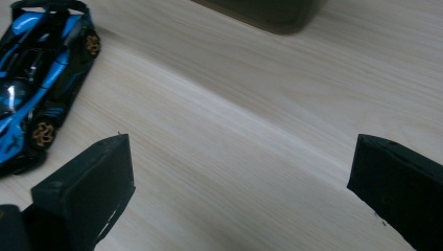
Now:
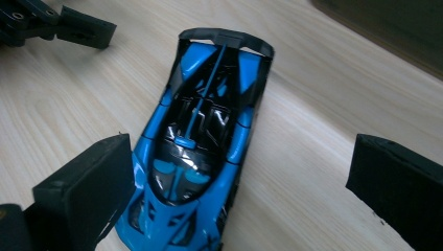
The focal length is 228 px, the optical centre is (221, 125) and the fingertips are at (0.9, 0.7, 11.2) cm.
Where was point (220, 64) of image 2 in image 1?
[42, 21]
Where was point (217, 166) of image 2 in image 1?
[33, 91]
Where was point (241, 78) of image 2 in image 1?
[64, 31]
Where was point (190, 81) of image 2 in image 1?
[19, 36]
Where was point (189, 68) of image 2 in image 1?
[17, 27]
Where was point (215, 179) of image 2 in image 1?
[28, 100]
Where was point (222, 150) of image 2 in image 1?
[39, 80]
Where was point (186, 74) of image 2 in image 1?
[15, 32]
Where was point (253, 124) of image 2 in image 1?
[80, 67]
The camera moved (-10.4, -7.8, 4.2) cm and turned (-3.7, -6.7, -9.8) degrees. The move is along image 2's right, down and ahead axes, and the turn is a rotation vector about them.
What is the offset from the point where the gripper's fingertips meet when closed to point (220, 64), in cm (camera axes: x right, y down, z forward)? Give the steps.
Match in image 1: (42, 21)
Lens distortion: small
Corrected for the turn = (42, 21) rotated by (3.7, 6.7, 9.8) degrees = (96, -15)
Parallax in x = 96 − 220 = -124 px
Pixels from centre = 96 − 221 = -125 px
Depth = (focal length × move right − pixels from centre × move ahead) / parallax = (228 × (-10.4) − (-125) × 4.2) / (-124) = (-2371.2 − (-525)) / (-124) = -1846.2 / (-124) = 14.9 cm
Right of the camera = (x − centre x) × depth / focal length = (220 − 221) × 14.9 / 228 = -0.1 cm
Down from the camera = (y − centre y) × depth / focal length = (64 − 125) × 14.9 / 228 = -4.0 cm
From the fingertips = (right, down, depth) − fingertips = (-0.1, -4.0, 14.9) − (0.9, 0.7, 11.2) = (-1.0, -4.7, 3.7) cm
Between the fingers? no
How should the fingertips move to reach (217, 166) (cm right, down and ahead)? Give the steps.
Match in image 1: (33, 91)
Lens distortion: small
Corrected for the turn = (33, 91) rotated by (3.7, 6.7, 9.8) degrees = (80, 52)
Parallax in x = 80 − 217 = -137 px
Pixels from centre = 80 − 221 = -141 px
Depth = (focal length × move right − pixels from centre × move ahead) / parallax = (228 × (-10.4) − (-141) × 4.2) / (-137) = (-2371.2 − (-592.2)) / (-137) = -1779 / (-137) = 13.0 cm
Right of the camera = (x − centre x) × depth / focal length = (217 − 221) × 13.0 / 228 = -0.2 cm
Down from the camera = (y − centre y) × depth / focal length = (166 − 125) × 13.0 / 228 = 2.3 cm
From the fingertips = (right, down, depth) − fingertips = (-0.2, 2.3, 13.0) − (0.9, 0.7, 11.2) = (-1.1, 1.6, 1.8) cm
Between the fingers? no
